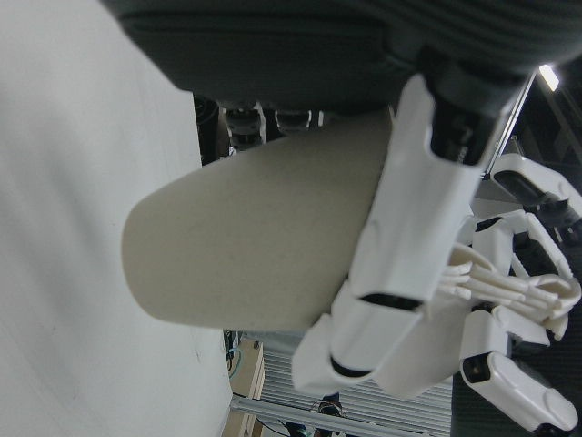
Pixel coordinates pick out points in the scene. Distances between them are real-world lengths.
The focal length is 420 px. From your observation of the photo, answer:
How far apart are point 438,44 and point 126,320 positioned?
0.52m

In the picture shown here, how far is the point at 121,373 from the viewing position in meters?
0.52

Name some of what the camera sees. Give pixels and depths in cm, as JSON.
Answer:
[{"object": "beige cup", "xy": [255, 256], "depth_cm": 11.5}]

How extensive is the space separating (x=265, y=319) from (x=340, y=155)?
5.1 cm

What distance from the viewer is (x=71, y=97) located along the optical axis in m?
0.35

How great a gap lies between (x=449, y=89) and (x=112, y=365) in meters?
0.52

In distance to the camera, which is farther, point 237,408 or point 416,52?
point 237,408

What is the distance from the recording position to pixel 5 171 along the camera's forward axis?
0.30 meters

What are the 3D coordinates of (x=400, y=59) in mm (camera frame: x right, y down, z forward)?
(19, -28, 75)

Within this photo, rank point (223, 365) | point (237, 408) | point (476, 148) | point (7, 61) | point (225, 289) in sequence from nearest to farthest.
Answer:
point (476, 148), point (225, 289), point (7, 61), point (223, 365), point (237, 408)

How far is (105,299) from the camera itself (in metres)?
0.46

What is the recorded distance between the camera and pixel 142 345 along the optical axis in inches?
22.34

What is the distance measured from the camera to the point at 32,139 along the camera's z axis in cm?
31.8

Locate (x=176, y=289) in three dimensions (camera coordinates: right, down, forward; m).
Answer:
(-0.036, 0.023, 0.130)

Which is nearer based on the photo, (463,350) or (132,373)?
(463,350)

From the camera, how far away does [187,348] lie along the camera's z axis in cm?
75.7

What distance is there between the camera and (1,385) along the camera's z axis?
325mm

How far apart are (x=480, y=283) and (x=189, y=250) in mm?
113
